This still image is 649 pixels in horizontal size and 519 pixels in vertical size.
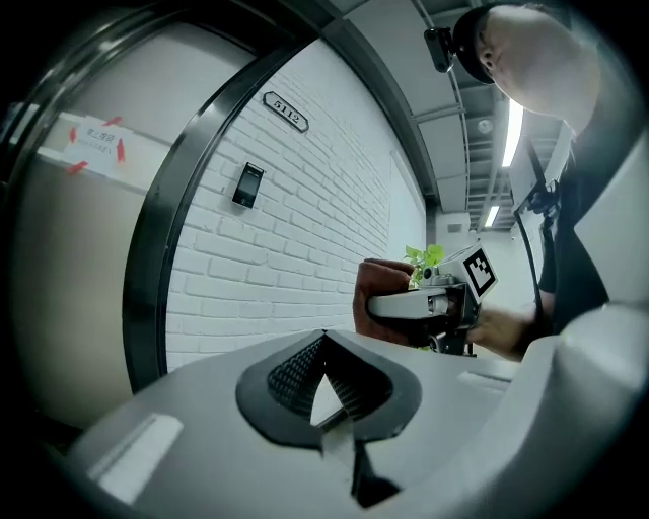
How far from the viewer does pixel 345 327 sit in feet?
3.046

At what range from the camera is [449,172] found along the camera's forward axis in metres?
1.973

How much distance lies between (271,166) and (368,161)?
0.923 meters

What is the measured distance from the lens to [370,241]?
1.126m

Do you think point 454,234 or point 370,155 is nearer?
point 370,155

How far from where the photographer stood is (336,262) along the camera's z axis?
0.833 meters

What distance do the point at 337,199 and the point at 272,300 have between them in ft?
2.047

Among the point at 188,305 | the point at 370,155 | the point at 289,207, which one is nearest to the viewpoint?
the point at 188,305

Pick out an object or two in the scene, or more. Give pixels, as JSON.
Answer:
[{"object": "number plate", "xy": [284, 109]}]

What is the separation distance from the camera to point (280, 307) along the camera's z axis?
1.931 ft

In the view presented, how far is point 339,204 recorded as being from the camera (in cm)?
83.9

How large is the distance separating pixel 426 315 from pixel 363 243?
91.3 cm

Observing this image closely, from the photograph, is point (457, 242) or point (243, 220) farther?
point (457, 242)

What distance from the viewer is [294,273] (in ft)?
2.085

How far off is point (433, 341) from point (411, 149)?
3.098m

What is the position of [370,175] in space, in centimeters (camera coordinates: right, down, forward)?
(36.9, -67.2, 113.6)

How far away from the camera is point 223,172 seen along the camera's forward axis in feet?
1.341

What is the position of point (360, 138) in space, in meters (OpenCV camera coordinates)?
(0.283, -0.970, 1.037)
